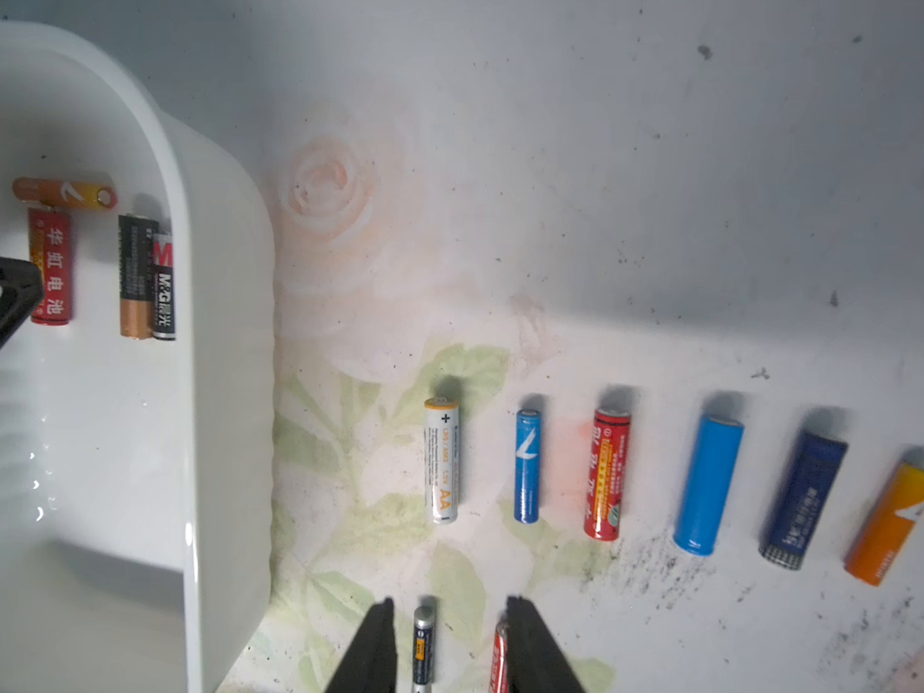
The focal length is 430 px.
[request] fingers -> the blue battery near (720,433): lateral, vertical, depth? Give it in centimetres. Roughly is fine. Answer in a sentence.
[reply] The gripper-frame move from the fingertips to the blue battery near (720,433) is 10 cm to the right, 0 cm up and 7 cm forward.
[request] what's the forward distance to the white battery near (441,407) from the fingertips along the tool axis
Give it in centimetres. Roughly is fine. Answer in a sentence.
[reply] Ignoring sideways offset, the white battery near (441,407) is ahead of the fingertips along the gripper's pointing direction by 8 cm.
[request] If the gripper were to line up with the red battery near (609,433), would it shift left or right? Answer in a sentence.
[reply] To bring the tool in line with the red battery near (609,433), nudge it right.
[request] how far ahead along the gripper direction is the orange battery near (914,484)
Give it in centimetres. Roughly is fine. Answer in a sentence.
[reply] The axial distance from the jaws to the orange battery near (914,484) is 6 cm.
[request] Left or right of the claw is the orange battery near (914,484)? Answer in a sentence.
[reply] For alignment with the orange battery near (914,484), the direction of travel is right.
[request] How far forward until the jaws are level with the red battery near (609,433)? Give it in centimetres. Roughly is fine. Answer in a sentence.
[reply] The gripper's remaining advance to be level with the red battery near (609,433) is 7 cm.
